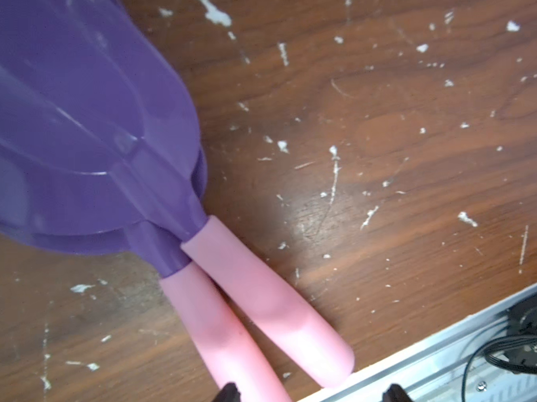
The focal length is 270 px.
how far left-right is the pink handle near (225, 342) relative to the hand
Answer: 3.6 centimeters left to line up with the pink handle near (225, 342).
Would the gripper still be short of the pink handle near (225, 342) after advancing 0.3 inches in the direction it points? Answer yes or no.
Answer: yes
